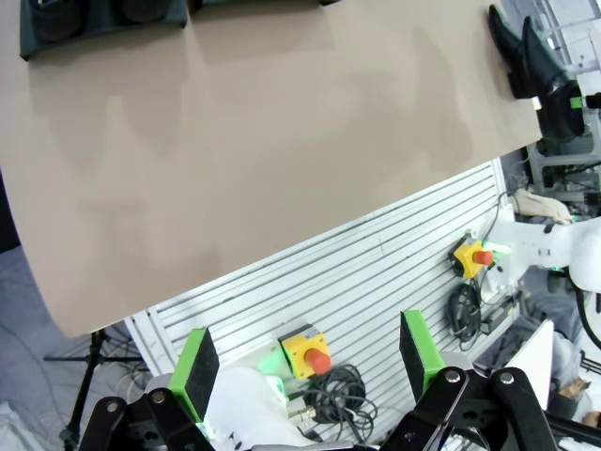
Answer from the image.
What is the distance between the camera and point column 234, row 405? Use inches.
It's 19.8 in away.
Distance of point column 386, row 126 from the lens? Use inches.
I'd say 21.5 in.
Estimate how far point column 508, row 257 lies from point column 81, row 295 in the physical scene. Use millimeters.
Straight line: 954 mm.
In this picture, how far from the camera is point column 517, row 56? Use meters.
Estimated at 0.664 m.
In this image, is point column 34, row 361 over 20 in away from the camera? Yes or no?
Yes
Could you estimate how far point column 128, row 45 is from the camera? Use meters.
0.361 m from the camera.
